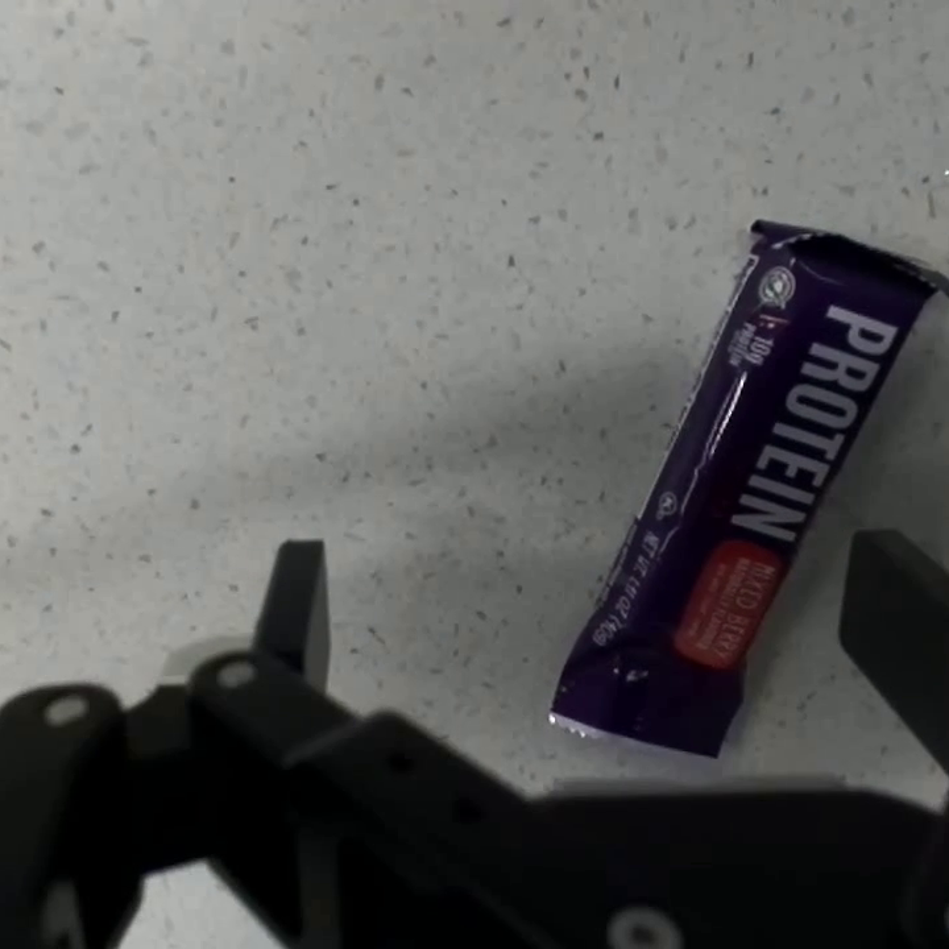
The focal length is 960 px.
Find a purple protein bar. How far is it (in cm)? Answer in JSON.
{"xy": [825, 305], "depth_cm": 21.7}
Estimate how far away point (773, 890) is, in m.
0.082
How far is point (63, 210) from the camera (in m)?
0.229
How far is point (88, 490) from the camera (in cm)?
25.2
